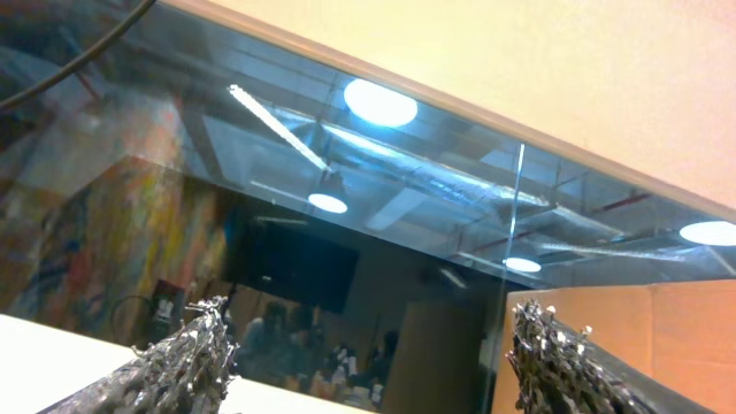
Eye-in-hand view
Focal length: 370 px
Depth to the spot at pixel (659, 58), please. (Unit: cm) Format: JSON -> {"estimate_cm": 132}
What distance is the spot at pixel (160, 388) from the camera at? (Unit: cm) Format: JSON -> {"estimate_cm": 7}
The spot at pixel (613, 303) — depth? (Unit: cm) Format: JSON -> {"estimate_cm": 72}
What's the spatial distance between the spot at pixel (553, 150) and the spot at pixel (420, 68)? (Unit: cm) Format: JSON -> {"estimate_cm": 56}
